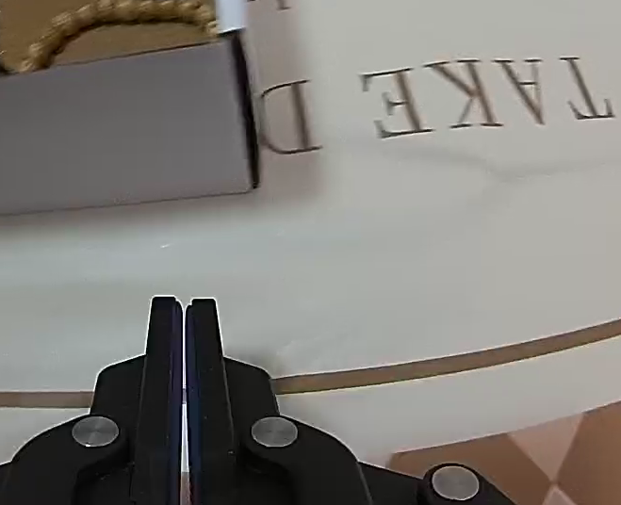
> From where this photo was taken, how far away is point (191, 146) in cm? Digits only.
15.0
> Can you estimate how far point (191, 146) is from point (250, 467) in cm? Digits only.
9.8
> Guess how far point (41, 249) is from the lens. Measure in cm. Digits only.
17.1
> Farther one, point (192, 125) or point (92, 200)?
point (92, 200)
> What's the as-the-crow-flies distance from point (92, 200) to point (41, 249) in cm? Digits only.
2.4
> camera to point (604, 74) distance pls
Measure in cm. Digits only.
20.0
